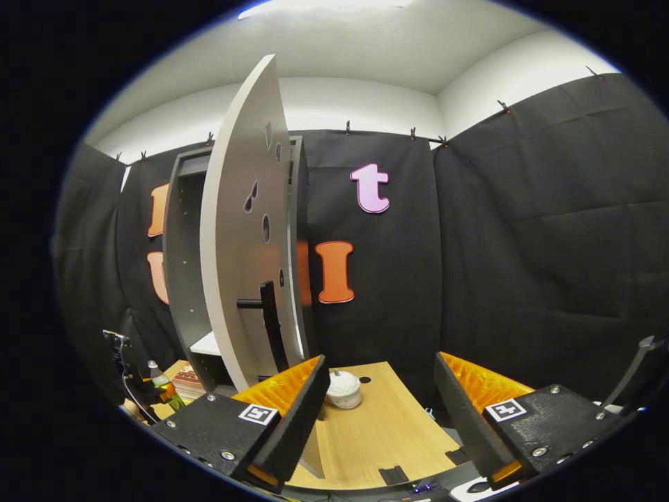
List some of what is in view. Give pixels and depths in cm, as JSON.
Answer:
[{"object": "small white lidded pot", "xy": [343, 389], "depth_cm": 54.9}]

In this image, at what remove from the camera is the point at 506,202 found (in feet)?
2.16

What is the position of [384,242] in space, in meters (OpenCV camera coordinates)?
(0.231, -0.043, 1.017)

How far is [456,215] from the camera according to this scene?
3.178ft

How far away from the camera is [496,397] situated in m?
0.06

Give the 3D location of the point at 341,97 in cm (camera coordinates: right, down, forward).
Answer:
(-2.5, -130.6, 131.9)

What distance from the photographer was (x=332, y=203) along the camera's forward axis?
0.99m

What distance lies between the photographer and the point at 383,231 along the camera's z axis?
101.9 centimetres

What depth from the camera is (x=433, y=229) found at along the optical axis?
105.0 centimetres

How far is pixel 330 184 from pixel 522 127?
2.926ft

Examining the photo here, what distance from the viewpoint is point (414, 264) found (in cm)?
103.0

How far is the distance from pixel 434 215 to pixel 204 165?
1.04 metres

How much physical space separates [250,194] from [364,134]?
1053mm

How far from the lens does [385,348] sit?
1.00 metres

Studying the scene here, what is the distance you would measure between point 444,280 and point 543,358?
2.229 feet

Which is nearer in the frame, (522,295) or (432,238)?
(522,295)

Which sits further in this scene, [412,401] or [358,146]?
[358,146]
